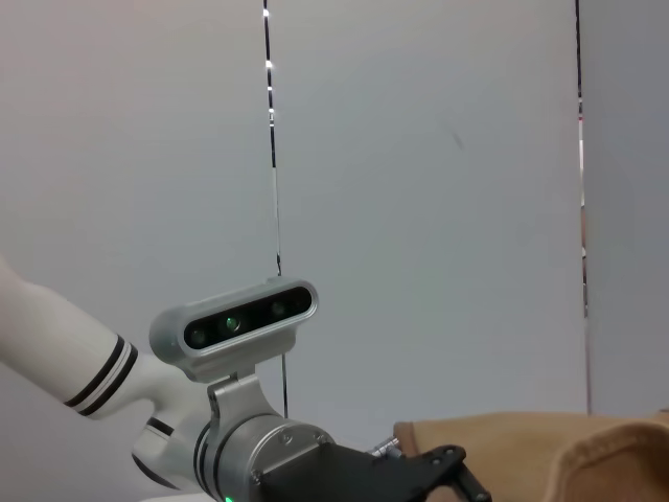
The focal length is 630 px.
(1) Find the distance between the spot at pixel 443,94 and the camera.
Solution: The camera sees the spot at pixel 443,94 at a depth of 77.5 centimeters.
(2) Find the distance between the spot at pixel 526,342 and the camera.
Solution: The camera sees the spot at pixel 526,342 at a depth of 81.5 centimeters.
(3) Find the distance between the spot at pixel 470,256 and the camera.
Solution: The camera sees the spot at pixel 470,256 at a depth of 79.7 centimeters.
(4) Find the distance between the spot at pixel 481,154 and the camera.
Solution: The camera sees the spot at pixel 481,154 at a depth of 78.7 centimeters.
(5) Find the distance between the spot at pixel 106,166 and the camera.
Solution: The camera sees the spot at pixel 106,166 at a depth of 73.1 centimeters.
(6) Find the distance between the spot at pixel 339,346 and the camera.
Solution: The camera sees the spot at pixel 339,346 at a depth of 78.6 centimeters.
